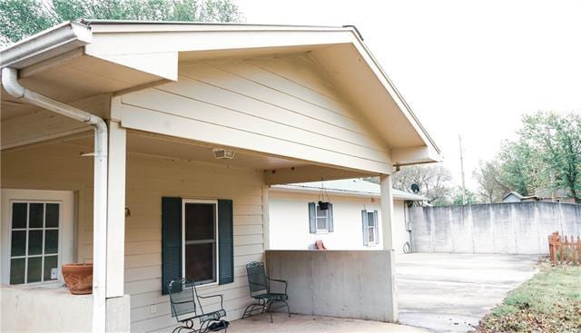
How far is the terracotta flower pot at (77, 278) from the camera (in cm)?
302.5
